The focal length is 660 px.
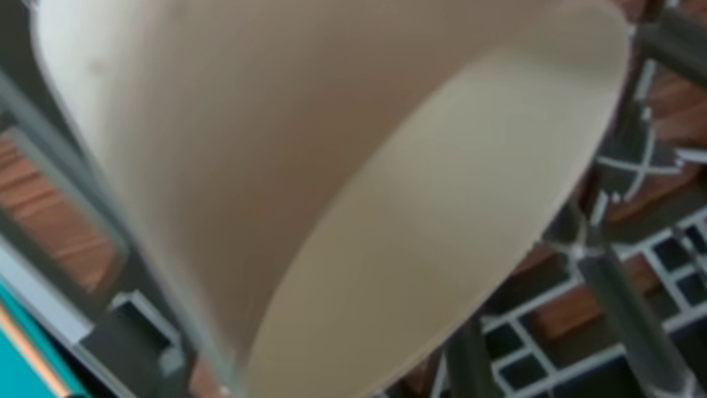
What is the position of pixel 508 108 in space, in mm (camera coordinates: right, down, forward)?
(27, -16, 120)

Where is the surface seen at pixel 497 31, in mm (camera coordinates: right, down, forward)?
(16, -19, 75)

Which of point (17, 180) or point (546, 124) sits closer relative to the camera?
point (546, 124)

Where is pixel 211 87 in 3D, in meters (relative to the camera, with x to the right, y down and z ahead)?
(-0.018, -0.014, 0.083)

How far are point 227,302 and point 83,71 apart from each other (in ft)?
0.159

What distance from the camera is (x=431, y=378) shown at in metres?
0.285

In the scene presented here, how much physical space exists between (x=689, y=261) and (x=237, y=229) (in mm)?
223

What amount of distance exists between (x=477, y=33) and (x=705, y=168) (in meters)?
0.199

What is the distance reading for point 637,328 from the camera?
0.200m

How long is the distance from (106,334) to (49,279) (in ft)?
0.076

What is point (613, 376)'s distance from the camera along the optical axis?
10.34 inches

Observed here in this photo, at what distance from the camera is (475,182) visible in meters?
0.127

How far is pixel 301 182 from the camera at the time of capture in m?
0.073

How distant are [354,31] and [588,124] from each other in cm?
5.6

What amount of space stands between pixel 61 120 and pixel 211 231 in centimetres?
14.6

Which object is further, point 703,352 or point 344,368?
point 703,352

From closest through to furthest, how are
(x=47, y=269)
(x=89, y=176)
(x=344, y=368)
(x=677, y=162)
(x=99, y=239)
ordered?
(x=344, y=368), (x=47, y=269), (x=89, y=176), (x=677, y=162), (x=99, y=239)

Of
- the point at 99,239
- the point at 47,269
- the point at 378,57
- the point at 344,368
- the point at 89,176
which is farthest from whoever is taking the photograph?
the point at 99,239

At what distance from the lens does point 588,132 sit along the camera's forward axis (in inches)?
4.63

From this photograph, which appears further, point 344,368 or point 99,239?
point 99,239

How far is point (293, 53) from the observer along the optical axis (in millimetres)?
79

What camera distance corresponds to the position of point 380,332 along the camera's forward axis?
0.123 m

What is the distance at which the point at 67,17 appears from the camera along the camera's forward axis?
10.5 centimetres
